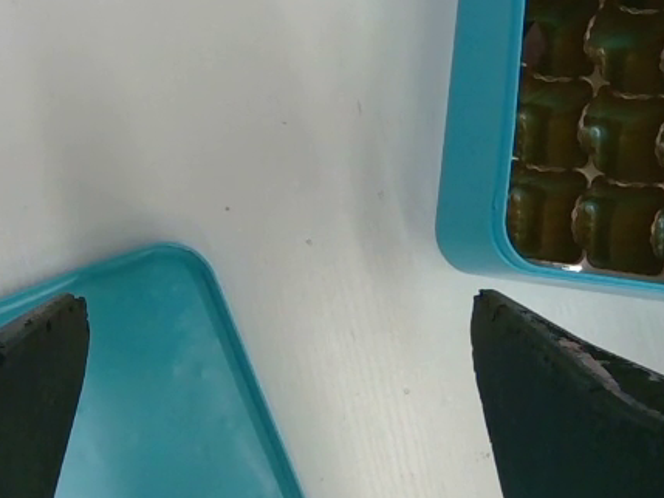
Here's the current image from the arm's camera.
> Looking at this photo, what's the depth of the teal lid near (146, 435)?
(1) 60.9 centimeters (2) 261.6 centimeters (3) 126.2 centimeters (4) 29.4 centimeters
4
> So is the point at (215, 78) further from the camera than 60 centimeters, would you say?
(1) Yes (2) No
2
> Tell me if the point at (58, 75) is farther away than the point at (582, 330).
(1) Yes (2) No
2
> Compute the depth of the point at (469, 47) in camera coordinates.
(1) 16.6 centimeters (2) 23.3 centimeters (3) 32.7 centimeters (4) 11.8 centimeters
3
